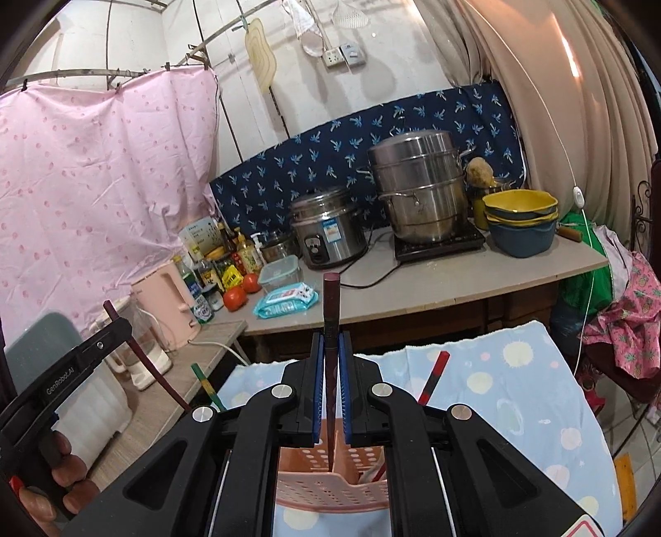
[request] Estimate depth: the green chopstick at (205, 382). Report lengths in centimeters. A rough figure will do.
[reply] 24
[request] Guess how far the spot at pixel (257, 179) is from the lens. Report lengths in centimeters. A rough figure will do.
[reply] 111
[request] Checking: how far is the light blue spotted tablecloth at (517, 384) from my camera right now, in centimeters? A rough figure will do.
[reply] 30
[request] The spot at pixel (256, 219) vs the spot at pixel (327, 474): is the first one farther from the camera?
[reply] Yes.
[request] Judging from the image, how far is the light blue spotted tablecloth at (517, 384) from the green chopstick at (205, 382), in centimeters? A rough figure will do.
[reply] 44
